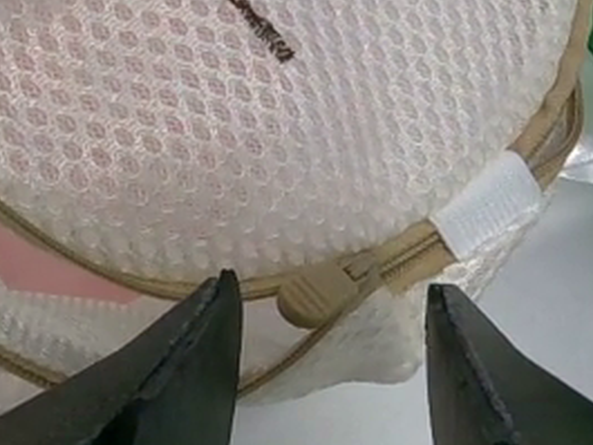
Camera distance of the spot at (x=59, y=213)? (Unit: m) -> About 0.152 m.
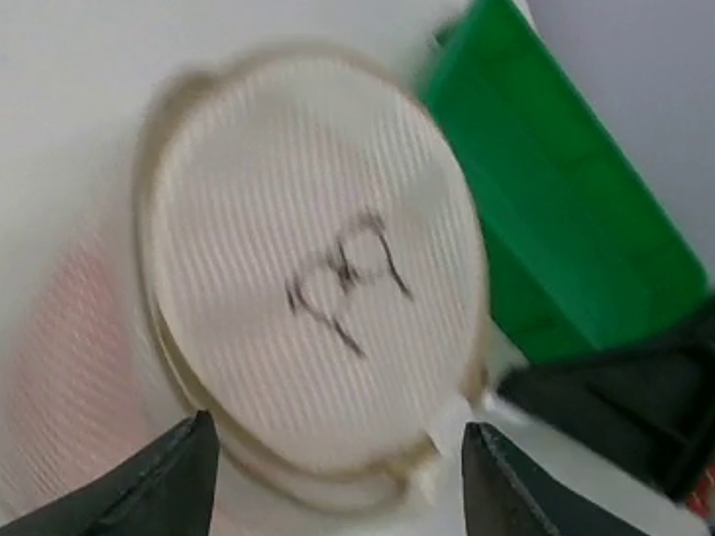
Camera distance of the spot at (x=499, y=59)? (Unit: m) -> About 0.689 m.
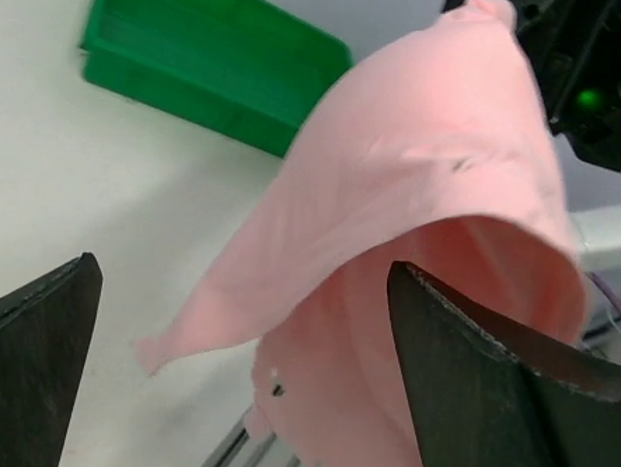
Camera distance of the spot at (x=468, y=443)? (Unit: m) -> About 0.096 m.
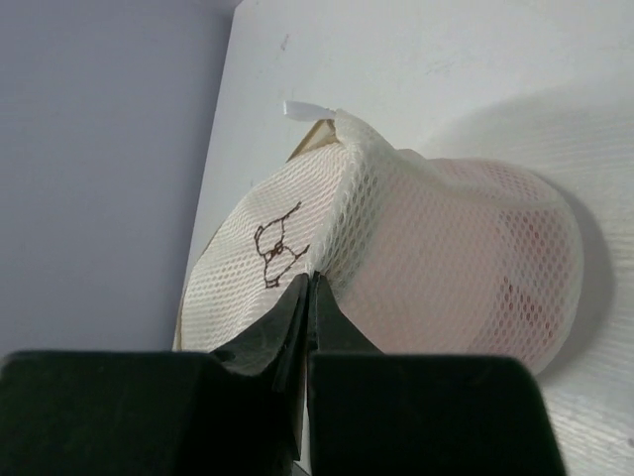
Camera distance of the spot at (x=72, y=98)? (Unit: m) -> About 0.669 m.
